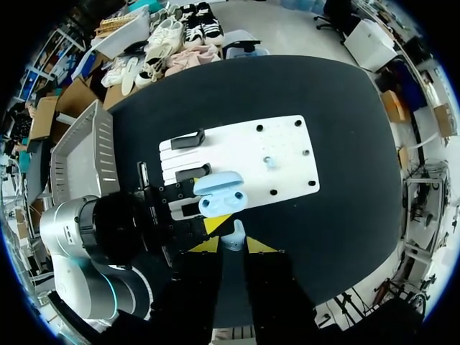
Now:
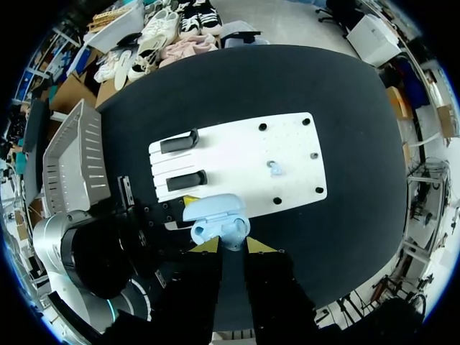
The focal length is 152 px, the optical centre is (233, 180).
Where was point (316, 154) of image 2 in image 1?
[308, 151]
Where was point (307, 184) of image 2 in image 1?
[301, 177]
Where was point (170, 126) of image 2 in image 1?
[179, 127]
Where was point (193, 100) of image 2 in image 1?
[199, 105]
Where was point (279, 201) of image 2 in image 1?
[275, 192]
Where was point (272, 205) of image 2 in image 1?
[268, 196]
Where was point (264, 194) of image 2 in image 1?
[261, 186]
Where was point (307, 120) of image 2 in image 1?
[299, 122]
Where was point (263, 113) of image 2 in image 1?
[260, 116]
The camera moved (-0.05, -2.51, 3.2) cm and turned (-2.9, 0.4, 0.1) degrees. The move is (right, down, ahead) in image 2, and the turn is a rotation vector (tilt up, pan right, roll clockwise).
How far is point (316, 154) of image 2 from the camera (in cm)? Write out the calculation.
Match in image 1: (308, 151)
Lens distortion: too large to triangulate
Depth: about 22.7 cm
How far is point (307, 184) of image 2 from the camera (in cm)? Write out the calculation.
Match in image 1: (301, 177)
Lens distortion: too large to triangulate
Depth: about 23.6 cm
